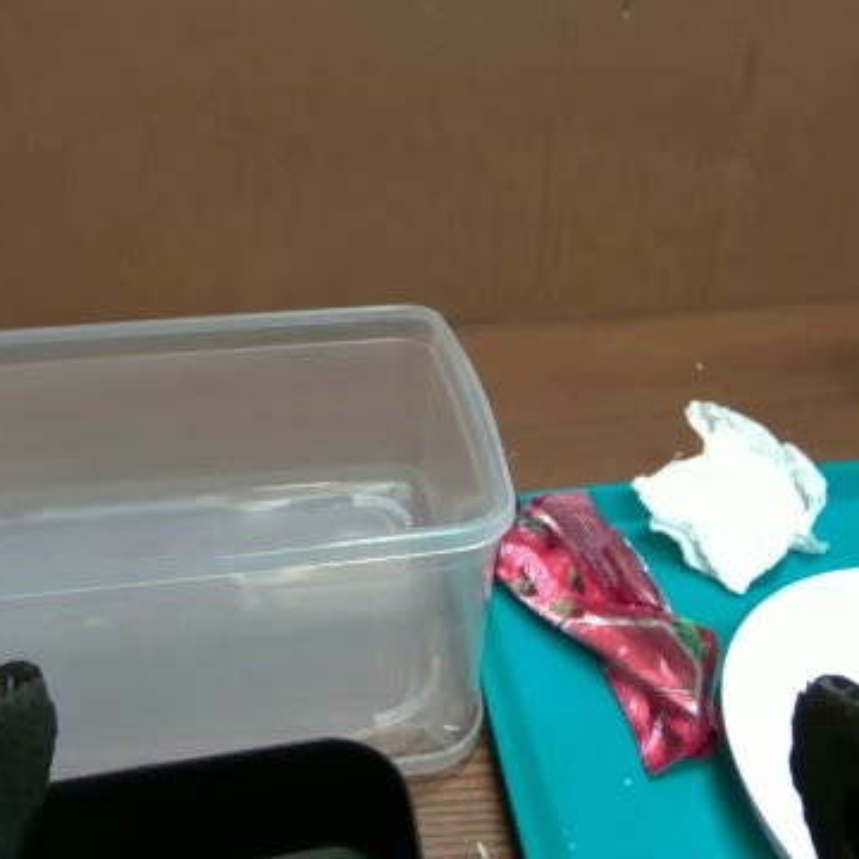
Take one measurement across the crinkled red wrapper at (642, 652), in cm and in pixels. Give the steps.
Real size: about 12.5 cm
Edges: (527, 502), (713, 745)
Size in the image = sqrt((713 - 527)^2 + (745 - 502)^2) = 306 px
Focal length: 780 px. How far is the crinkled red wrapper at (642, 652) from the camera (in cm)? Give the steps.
Distance = focal length * real size / size in the image = 780 * 12.5 / 306 = 31.9 cm
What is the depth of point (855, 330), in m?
0.606
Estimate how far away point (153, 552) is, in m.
0.378
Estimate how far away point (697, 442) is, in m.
0.466
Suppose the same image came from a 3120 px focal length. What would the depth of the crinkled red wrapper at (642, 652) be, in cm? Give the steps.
Distance = focal length * real size / size in the image = 3120 * 12.5 / 306 = 127.5 cm
